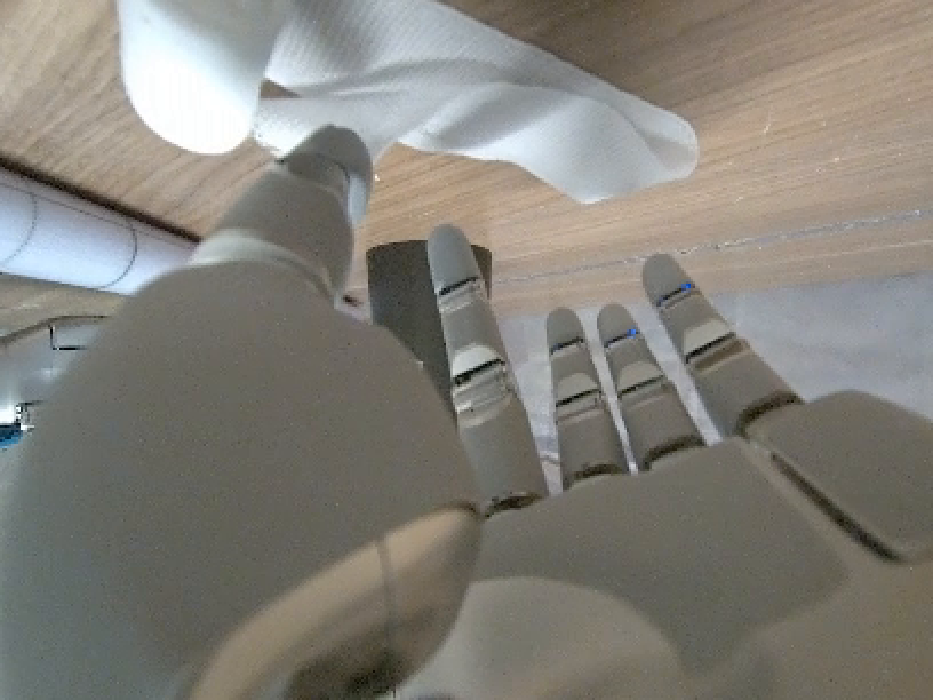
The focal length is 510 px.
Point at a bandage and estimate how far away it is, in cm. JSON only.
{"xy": [348, 76], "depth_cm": 13.5}
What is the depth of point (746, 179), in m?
0.24
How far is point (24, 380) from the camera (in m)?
0.37
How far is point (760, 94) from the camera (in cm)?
16.1
